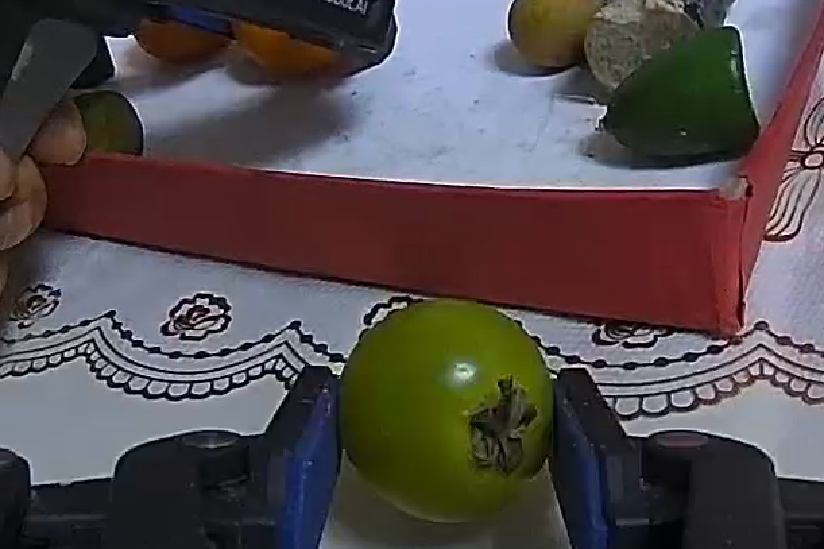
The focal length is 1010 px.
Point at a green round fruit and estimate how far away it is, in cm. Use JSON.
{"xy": [449, 426], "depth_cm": 12.7}
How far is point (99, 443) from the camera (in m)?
0.207
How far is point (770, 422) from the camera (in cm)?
17.7
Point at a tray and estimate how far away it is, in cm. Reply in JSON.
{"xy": [456, 224], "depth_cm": 20.7}
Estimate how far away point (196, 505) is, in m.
0.081
